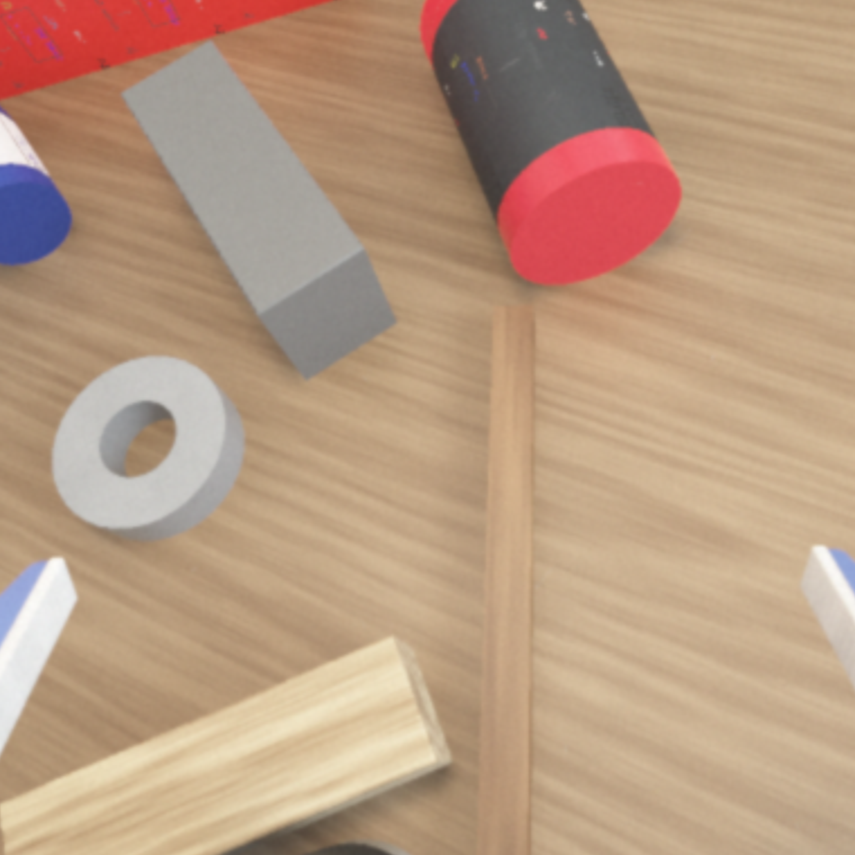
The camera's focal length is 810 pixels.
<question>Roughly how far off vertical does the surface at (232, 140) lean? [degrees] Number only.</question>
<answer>90</answer>
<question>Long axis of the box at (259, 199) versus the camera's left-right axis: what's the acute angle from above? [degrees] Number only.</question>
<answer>58</answer>
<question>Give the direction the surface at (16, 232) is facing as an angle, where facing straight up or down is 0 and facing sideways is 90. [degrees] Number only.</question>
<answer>90</answer>
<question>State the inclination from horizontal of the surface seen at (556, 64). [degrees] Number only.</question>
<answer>8</answer>
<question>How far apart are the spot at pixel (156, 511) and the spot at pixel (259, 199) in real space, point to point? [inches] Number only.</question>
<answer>5</answer>
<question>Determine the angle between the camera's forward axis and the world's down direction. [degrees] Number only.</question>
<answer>25</answer>
